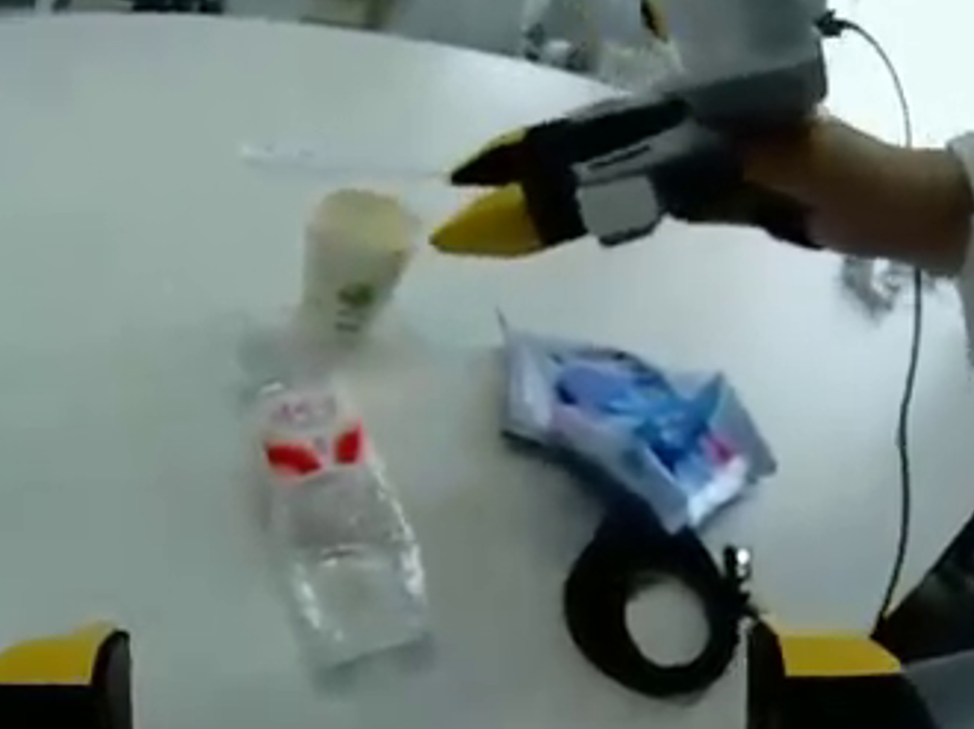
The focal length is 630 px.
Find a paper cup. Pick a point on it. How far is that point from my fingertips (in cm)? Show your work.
Where the fingertips would meet: at (404, 608), depth ≈ 12.4 cm
Paper cup: at (361, 278), depth ≈ 35.7 cm
Forward = object depth − fingertip depth = 35.7 − 12.4 = 23.3 cm
Right of the fingertips ≈ -2.9 cm
Down from the fingertips ≈ -10.1 cm
Total distance = √(forward² + right² + down²) = √(23.3² + (-2.9)² + (-10.1)²) = 25.6 cm
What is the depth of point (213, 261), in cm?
42.7
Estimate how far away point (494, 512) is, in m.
0.334
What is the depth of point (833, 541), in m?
0.390
